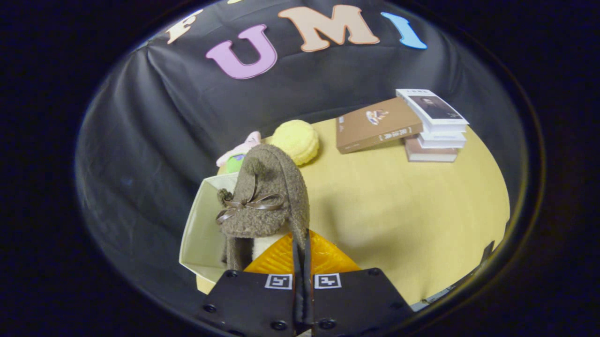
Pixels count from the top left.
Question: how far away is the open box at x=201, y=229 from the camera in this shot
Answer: 29.7cm

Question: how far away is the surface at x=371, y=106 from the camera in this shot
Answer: 44.5cm

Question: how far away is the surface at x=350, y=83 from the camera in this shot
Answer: 55.3cm

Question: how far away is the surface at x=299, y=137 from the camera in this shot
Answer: 42.5cm

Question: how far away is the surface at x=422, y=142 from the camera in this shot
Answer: 32.2cm

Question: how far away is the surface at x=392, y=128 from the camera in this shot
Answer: 34.3cm

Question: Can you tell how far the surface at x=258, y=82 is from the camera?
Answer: 55.5cm

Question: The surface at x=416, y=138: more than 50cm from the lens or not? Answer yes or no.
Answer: no

